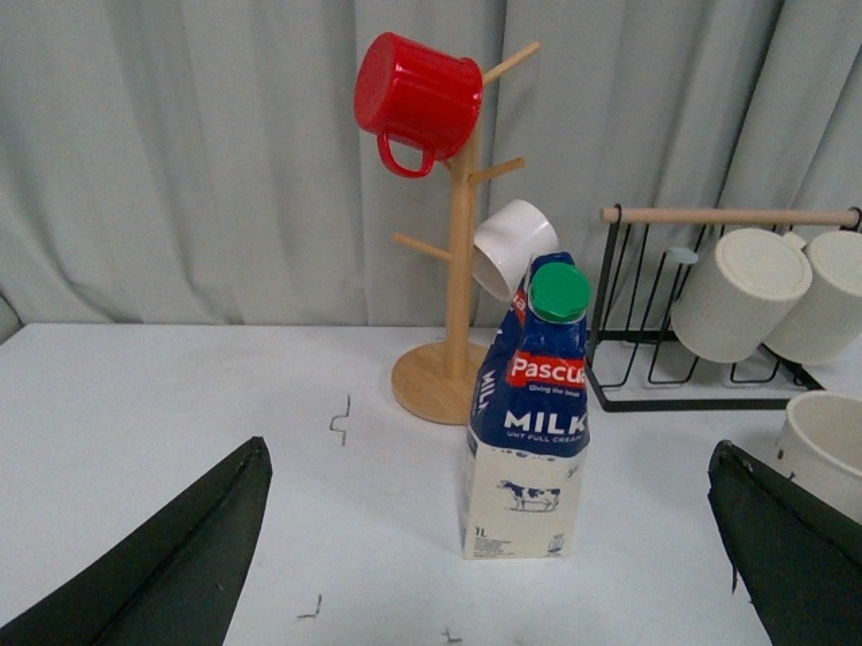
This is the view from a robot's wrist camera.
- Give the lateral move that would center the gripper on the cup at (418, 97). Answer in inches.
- 0.7 inches to the left
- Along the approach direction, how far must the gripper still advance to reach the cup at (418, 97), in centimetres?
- approximately 31.2 centimetres
